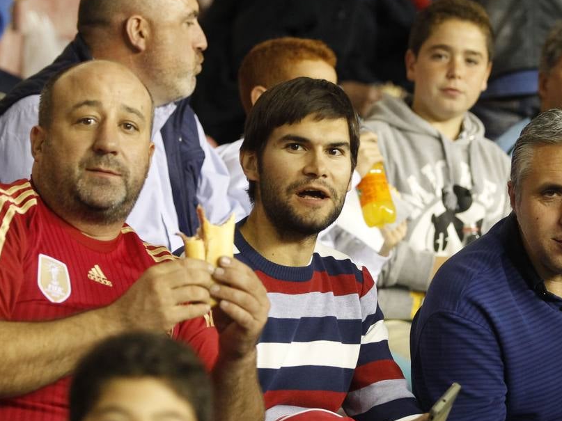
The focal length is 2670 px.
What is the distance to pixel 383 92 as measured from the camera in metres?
10.6

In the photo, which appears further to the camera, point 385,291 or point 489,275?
point 385,291

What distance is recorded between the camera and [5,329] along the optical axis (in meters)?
4.92

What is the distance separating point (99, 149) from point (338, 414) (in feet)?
2.90

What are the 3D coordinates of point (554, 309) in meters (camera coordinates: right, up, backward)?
(0.64, -0.23, -6.27)

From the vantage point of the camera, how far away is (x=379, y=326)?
6.22 m

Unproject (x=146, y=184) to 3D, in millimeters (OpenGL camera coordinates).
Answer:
(-392, 75, -7771)

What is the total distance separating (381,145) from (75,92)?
11.1 ft

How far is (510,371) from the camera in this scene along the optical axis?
20.0ft

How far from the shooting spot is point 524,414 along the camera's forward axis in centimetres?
620

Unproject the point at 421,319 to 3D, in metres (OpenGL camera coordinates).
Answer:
(0.33, -0.25, -6.24)

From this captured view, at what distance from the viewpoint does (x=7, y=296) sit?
5.17 m

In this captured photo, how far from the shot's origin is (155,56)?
324 inches

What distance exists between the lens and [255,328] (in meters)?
4.93

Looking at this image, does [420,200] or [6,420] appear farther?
[420,200]

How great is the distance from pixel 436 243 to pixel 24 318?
12.6 ft

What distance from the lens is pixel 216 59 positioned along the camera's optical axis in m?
11.1

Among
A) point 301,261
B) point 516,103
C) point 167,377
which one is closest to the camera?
point 167,377

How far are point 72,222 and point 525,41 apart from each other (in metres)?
5.37

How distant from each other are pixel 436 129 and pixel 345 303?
3.24 metres

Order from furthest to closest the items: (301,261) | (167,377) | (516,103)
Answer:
1. (516,103)
2. (301,261)
3. (167,377)

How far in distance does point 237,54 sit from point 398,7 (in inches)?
84.2
